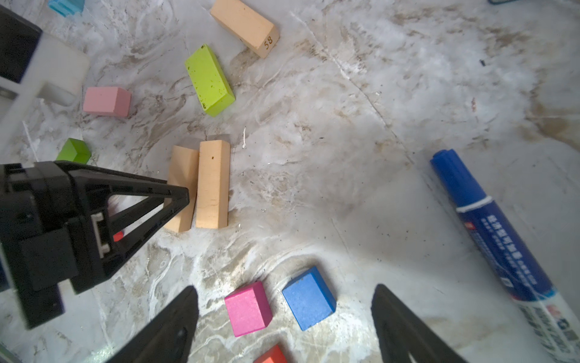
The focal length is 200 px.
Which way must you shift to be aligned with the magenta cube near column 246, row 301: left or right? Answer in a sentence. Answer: With the gripper as reference, the magenta cube near column 246, row 301 sits to the left.
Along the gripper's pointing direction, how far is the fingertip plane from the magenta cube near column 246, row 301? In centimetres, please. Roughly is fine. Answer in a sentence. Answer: The gripper's remaining advance to be level with the magenta cube near column 246, row 301 is 4 cm.
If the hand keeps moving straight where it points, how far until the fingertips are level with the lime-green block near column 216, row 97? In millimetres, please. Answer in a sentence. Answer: The along-axis distance from the fingertips to the lime-green block near column 216, row 97 works out to 142 mm.
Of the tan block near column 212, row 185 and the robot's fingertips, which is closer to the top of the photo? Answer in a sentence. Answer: The tan block near column 212, row 185 is closer to the top edge than the robot's fingertips.
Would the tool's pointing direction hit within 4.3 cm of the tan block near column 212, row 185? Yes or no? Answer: no
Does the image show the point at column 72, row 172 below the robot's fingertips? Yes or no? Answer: No.
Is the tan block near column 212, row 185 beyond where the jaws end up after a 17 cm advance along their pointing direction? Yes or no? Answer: no
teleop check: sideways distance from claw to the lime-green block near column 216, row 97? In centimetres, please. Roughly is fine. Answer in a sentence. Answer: Taken left-right from the claw, the lime-green block near column 216, row 97 is located 6 cm to the left.
